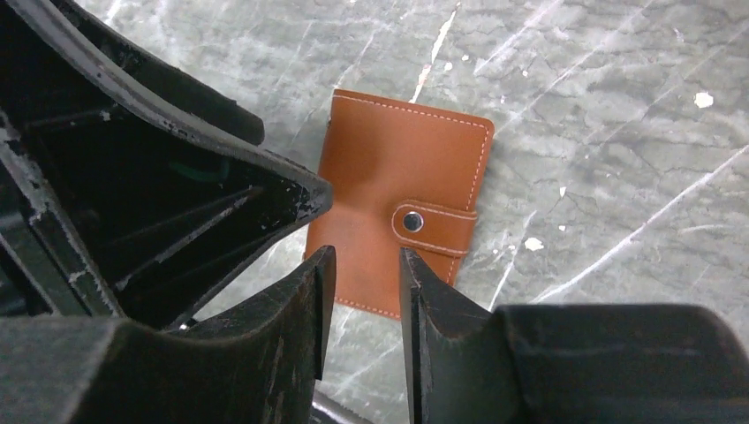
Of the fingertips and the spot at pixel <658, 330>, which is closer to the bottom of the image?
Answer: the spot at pixel <658, 330>
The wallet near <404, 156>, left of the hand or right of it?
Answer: right
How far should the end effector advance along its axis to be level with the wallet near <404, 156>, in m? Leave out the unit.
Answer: 0.052
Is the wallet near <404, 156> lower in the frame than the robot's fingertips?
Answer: no
